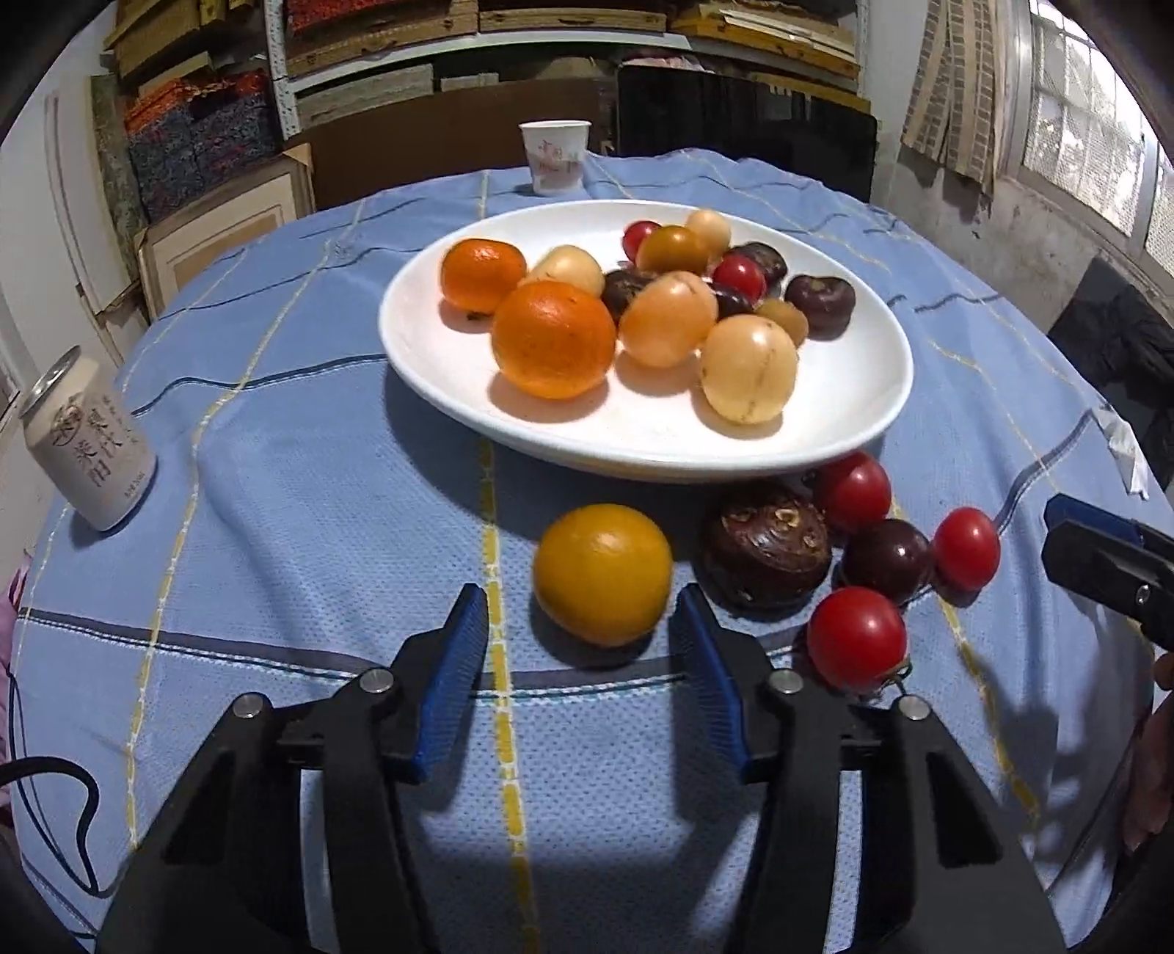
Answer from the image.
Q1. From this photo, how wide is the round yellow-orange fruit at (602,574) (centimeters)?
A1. Approximately 3.6 cm.

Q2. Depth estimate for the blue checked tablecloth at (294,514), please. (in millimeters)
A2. Approximately 146 mm.

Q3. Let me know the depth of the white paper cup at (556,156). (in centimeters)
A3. Approximately 36.8 cm.

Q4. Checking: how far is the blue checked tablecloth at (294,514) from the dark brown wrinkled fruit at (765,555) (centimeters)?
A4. Approximately 16.2 cm.

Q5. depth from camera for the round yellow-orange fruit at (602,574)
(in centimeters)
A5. Approximately 10.5 cm.

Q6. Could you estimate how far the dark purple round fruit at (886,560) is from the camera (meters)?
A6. Approximately 0.111 m.

